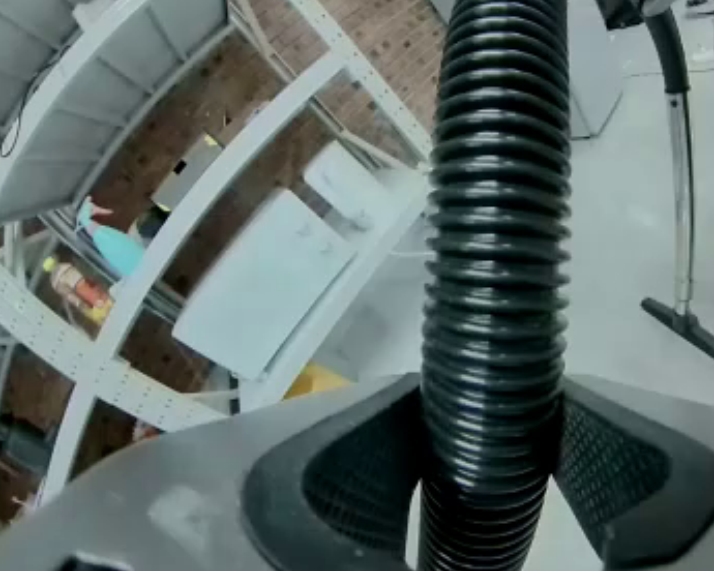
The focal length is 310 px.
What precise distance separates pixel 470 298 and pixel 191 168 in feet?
2.575

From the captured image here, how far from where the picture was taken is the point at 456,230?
8.1 cm

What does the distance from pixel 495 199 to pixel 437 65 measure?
1736mm

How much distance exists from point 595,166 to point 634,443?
145.9 centimetres

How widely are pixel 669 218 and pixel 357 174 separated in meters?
1.058

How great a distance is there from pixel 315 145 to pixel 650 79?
71.42 inches

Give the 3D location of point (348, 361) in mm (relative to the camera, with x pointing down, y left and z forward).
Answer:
(317, 41, 1389)

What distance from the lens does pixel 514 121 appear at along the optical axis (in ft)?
0.219

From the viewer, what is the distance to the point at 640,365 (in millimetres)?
625

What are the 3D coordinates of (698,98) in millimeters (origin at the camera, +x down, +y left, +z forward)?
(-804, -1435, 658)

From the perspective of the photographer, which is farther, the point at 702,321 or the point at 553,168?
the point at 702,321

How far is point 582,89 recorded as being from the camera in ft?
3.172

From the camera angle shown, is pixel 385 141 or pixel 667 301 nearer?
pixel 667 301

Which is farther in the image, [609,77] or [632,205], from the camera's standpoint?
[609,77]

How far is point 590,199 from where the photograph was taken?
38.37 inches

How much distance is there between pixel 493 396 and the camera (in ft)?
0.264

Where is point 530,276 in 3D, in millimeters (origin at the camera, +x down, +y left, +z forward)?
(-1, -43, 71)

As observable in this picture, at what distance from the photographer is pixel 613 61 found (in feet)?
3.172

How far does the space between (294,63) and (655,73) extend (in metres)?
1.900

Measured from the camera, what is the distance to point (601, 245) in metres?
0.868

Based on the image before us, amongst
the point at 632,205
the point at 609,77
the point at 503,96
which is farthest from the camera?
the point at 609,77

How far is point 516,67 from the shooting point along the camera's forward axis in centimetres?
6.6

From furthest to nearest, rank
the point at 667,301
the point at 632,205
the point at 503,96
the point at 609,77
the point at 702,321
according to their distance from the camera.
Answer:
the point at 609,77, the point at 632,205, the point at 667,301, the point at 702,321, the point at 503,96
